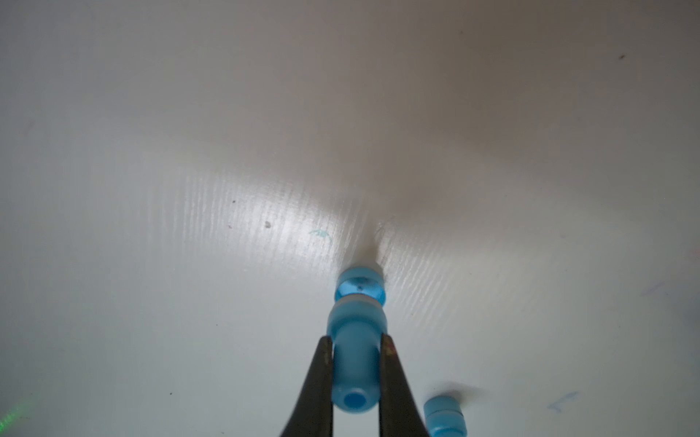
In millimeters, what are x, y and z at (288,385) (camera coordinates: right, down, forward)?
(-43, 104, 160)

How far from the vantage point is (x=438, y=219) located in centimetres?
11.6

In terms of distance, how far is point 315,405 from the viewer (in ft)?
0.206

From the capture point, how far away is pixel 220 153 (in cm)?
10.0

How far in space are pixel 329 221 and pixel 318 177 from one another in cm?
2.1

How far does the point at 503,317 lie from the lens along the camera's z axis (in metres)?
0.141

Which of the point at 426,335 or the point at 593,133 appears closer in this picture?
the point at 593,133

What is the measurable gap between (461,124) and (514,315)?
0.359ft

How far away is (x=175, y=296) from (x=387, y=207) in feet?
0.388

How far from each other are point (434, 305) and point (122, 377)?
19.5 centimetres

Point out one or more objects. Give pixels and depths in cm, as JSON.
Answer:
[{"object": "held blue stamp", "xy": [357, 318], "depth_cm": 9.7}]

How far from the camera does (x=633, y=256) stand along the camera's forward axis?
127mm

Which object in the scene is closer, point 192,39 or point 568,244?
point 192,39

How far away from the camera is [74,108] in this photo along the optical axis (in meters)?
0.091

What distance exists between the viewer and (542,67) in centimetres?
9.2

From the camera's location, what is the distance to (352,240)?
4.67 inches

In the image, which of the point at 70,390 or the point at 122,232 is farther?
the point at 70,390

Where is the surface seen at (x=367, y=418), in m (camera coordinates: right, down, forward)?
(0.003, 0.048, 0.062)
